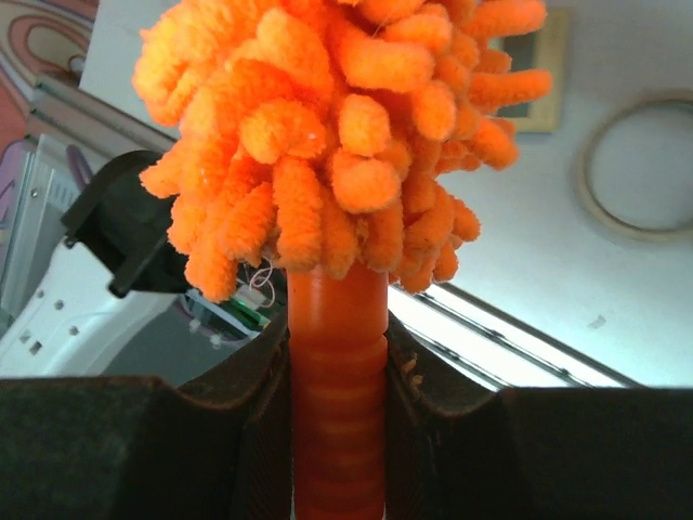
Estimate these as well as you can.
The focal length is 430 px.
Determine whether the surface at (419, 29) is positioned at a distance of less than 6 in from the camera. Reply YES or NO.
YES

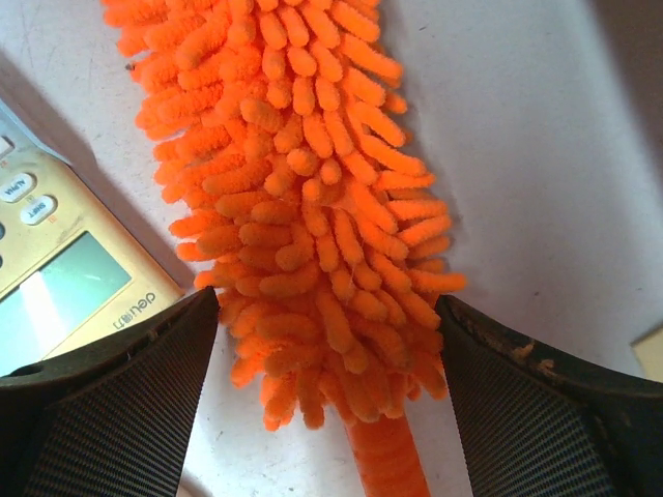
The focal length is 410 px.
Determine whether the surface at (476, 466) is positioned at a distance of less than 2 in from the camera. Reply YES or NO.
NO

